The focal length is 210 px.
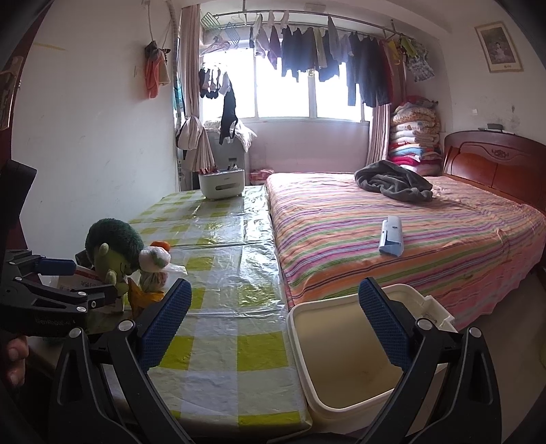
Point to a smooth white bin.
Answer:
(341, 359)

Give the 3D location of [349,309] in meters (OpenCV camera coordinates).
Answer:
(0.115, 0.130, 0.286)

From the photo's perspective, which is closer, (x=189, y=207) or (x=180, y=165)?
(x=189, y=207)

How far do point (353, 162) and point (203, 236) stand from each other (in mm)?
2805

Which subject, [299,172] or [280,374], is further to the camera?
[299,172]

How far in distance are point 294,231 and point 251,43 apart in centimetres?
245.4

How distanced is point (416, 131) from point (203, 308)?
275.9cm

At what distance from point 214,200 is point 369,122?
2761 mm

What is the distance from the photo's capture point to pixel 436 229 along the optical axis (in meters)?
0.496

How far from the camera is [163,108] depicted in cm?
129.0

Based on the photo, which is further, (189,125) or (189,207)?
(189,125)

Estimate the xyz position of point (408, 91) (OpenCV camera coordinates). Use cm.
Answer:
(207.6, -205.0, 225.2)

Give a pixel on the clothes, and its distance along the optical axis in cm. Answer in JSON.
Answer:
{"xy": [328, 55], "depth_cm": 168.5}

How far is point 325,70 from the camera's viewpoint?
6.121 ft

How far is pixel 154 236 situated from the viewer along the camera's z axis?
0.553 metres

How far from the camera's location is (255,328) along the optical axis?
9.82 inches

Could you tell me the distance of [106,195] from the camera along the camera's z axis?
2.486 feet

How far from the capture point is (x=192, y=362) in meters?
0.192

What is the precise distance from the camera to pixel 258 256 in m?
0.436
